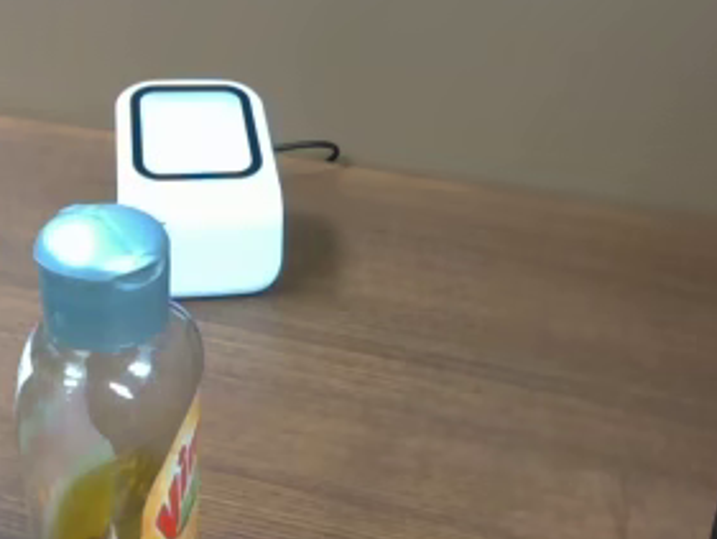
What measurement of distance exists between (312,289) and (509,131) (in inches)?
8.69

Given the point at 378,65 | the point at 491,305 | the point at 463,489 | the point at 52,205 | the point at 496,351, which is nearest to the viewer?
the point at 463,489

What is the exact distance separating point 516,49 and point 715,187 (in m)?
0.177

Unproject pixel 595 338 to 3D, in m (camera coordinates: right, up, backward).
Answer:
(0.130, -0.037, -0.466)

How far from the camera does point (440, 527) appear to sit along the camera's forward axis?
34.0cm

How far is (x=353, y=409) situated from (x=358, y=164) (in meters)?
0.283

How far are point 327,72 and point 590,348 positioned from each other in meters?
0.285

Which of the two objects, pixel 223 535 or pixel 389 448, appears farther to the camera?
pixel 389 448

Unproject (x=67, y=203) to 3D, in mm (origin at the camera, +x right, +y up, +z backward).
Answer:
(-196, 45, -546)

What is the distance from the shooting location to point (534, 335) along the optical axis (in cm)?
46.3

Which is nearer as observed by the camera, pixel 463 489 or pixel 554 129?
pixel 463 489

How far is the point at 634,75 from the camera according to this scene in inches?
22.65

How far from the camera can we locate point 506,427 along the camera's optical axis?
0.396 metres

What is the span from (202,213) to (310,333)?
0.086 metres

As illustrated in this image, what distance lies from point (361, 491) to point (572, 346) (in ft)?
0.534

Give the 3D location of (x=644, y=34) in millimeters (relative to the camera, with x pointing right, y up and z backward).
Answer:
(194, 160, -560)

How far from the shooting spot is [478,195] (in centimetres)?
60.9

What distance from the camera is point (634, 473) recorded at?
37.8cm

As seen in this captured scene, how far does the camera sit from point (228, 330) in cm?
44.1

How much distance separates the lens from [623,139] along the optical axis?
0.600 metres

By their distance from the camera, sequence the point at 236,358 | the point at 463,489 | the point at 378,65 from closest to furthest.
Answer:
the point at 463,489 → the point at 236,358 → the point at 378,65

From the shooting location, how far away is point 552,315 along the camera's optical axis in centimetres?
48.2

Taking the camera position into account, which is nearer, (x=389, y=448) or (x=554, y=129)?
(x=389, y=448)
